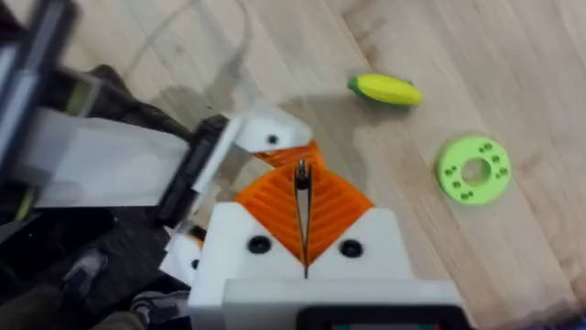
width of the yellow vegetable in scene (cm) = 3.5
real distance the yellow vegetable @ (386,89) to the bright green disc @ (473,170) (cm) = 16.5
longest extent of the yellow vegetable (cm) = 9.2
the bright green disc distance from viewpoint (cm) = 44.6
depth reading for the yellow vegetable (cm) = 40.7
